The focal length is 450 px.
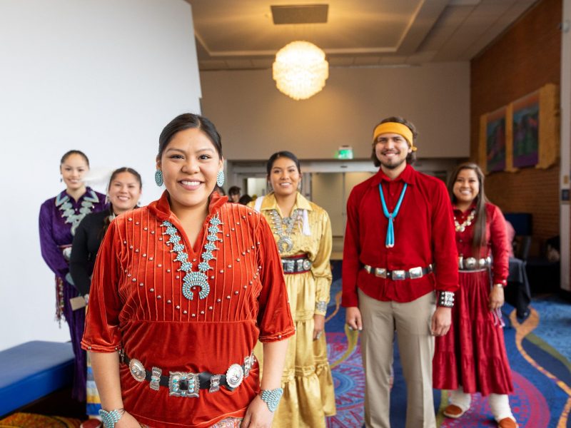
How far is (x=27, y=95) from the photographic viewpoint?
364 centimetres

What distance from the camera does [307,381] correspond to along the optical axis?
2.63 metres

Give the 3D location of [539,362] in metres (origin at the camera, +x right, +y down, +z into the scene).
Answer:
(2.25, 1.32, 4.02)

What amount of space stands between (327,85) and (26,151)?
854 centimetres

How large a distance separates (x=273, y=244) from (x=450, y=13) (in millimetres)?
8071

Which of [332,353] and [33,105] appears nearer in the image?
[33,105]

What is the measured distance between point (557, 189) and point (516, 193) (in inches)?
59.2

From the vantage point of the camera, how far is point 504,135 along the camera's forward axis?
29.7ft

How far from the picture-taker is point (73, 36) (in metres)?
4.09

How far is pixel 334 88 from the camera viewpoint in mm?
11148

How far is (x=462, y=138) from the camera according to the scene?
1099 cm

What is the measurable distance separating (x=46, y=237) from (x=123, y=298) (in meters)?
2.20

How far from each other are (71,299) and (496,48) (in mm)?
9547

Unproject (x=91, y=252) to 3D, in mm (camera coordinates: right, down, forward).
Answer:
(-1137, 228, 2666)

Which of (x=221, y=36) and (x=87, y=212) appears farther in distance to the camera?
(x=221, y=36)

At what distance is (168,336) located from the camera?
46.9 inches

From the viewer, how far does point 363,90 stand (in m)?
11.1

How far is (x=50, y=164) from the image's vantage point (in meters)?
3.84

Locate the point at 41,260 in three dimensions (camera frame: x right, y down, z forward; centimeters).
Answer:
(-206, 39, 383)

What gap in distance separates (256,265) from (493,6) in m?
8.19

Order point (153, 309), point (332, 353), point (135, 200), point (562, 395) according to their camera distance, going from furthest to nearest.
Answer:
1. point (332, 353)
2. point (562, 395)
3. point (135, 200)
4. point (153, 309)

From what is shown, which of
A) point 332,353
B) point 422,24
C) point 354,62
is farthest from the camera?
point 354,62

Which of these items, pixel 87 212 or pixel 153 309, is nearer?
pixel 153 309
